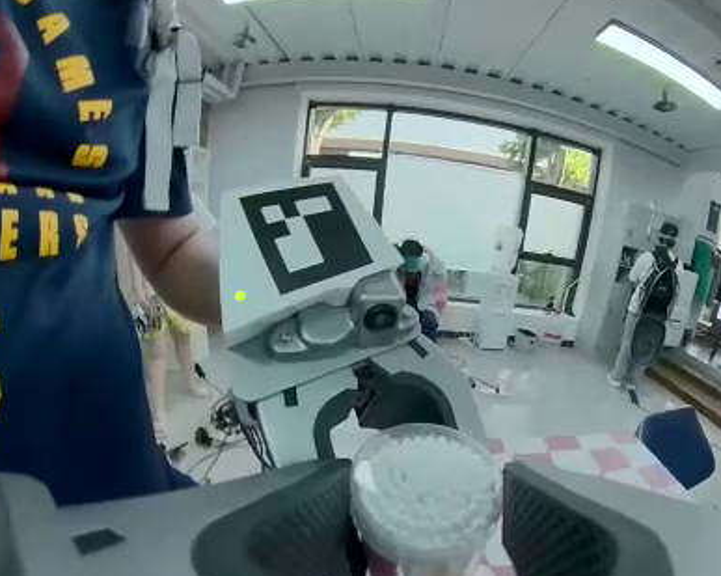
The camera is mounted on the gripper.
Query: how far away is the point at (414,107) from the camera in this shot
A. 4.4 feet
B. 6.6 feet
C. 9.8 feet
Result: C
Query: how far is it the point at (401,135) to the point at (410,75)
A. 3.9 feet
B. 2.2 feet
Result: B
Query: dist the point at (183,448) to the point at (442,213)?
A. 40.9 feet
B. 5.5 feet
C. 10.7 feet
D. 20.9 feet
Result: C
Query: If I'm looking through this camera, how far away is the point at (183,448)?
A. 2.6 feet
B. 5.2 feet
Result: B
Query: I want to know how far the point at (442,213) is from the camera.
A. 5.4 feet
B. 20.2 feet
C. 2.8 feet
D. 10.5 feet
Result: D
Query: Depth of the point at (401,135) from the viewer?
A. 10.1 feet
B. 6.6 feet
Result: A
